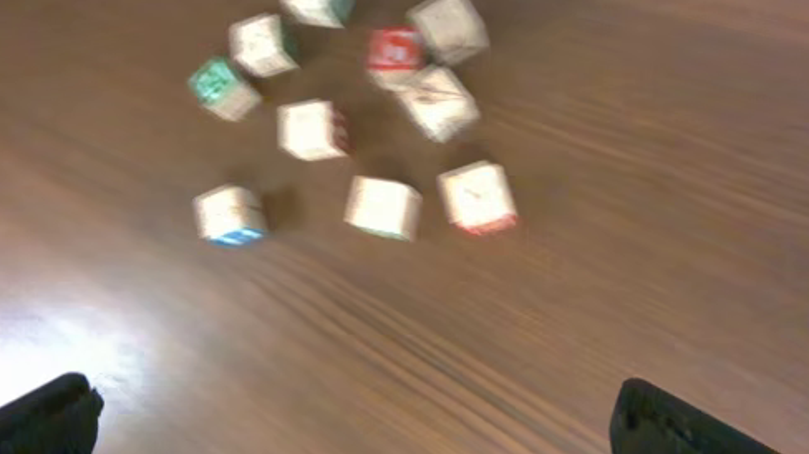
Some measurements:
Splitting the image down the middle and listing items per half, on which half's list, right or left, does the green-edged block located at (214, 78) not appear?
right

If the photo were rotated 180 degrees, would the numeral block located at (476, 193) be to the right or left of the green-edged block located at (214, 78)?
left

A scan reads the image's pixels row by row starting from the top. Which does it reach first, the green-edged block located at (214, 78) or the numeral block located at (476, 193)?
the green-edged block

